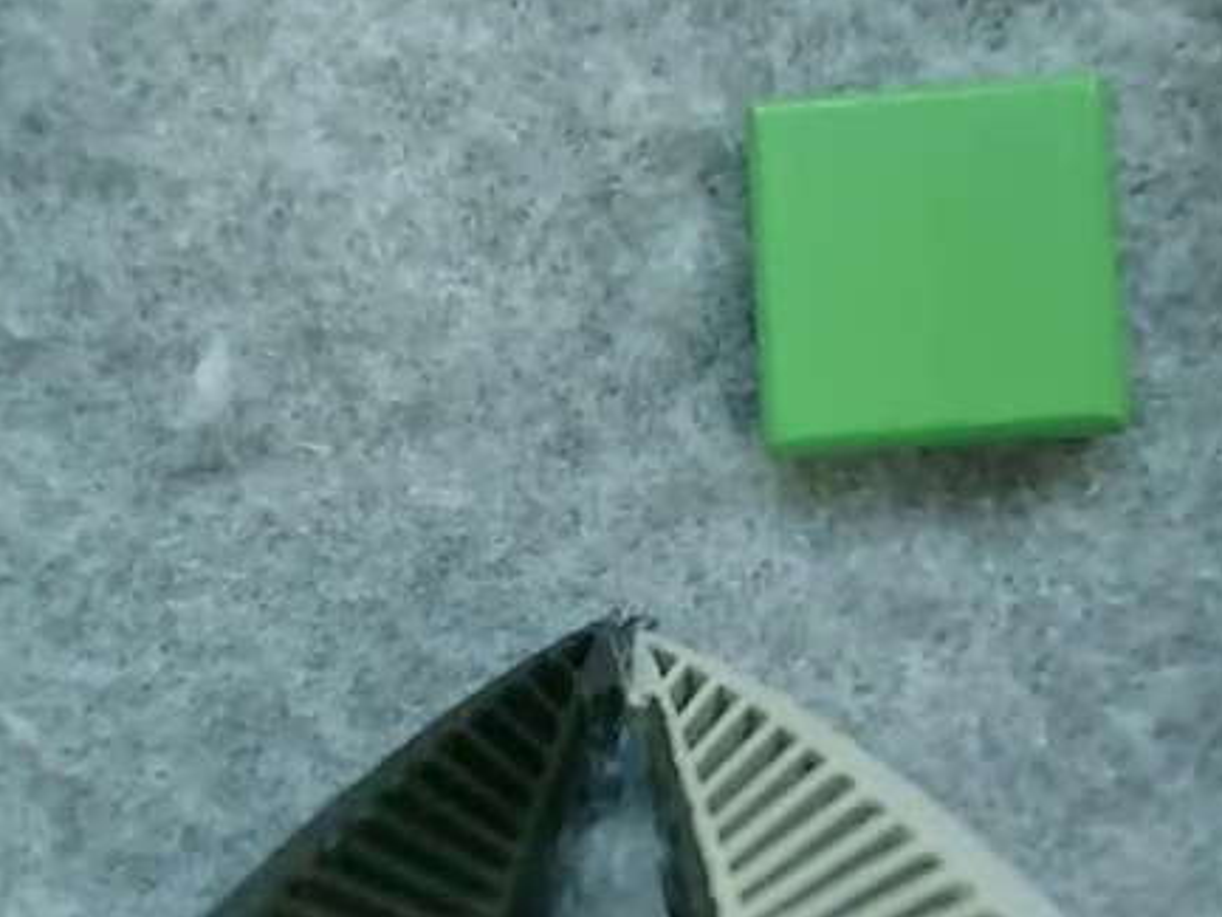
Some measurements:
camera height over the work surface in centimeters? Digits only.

13.2

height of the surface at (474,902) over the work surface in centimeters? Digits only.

4.1

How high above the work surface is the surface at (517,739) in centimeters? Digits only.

2.3

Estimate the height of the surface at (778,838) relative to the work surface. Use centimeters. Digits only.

3.5

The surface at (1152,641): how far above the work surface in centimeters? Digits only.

0.0

